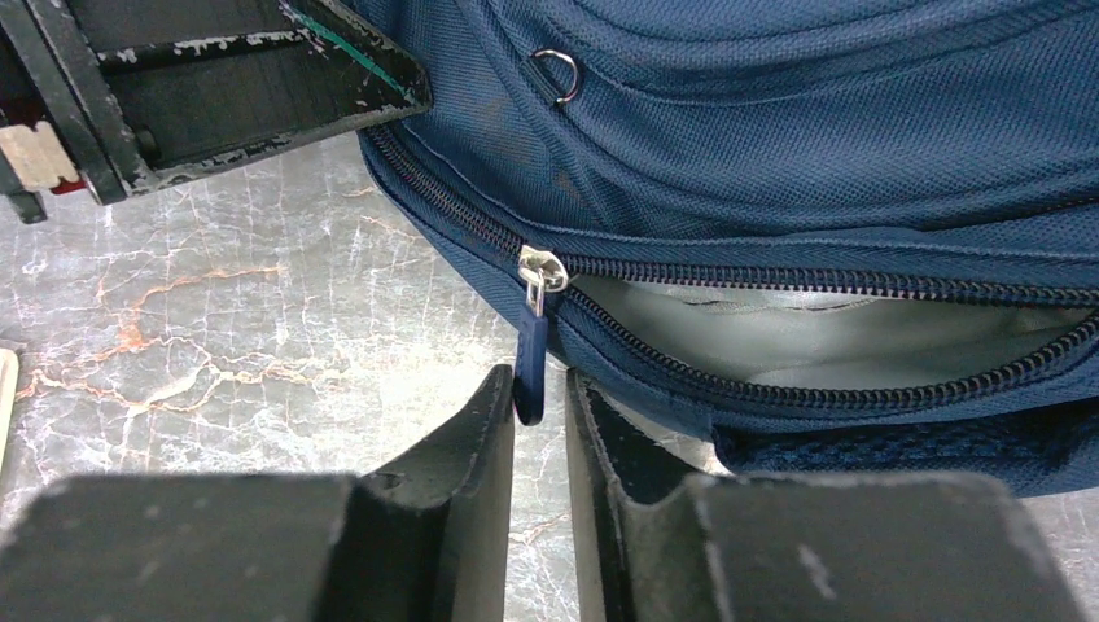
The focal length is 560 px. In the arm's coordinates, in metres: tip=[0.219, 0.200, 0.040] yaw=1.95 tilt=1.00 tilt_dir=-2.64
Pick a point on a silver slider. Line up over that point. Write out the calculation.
Silver slider: pixel (542, 271)
Where the gripper would land: (561, 375)
Error right in the picture ≈ 0.003 m
Error up in the picture ≈ 0.026 m
Picture right, in the arm's axes = (cos(yaw), sin(yaw)) = (cos(1.95), sin(1.95)) = (-0.370, 0.929)
Picture up, in the arm's axes = (-sin(yaw), cos(yaw)) = (-0.929, -0.370)
Move = error right × picture right + error up × picture up = 0.003 × (-0.370, 0.929) + 0.026 × (-0.929, -0.370) = (-0.025, -0.007) m
Goal = tip + move = (0.219, 0.200) + (-0.025, -0.007) = (0.194, 0.193) m
Distance to move = √((-0.025)² + (-0.007)²) = 0.026 m
Lined up already (within 0.02 m)? 0.026 ≥ 0.02, so no
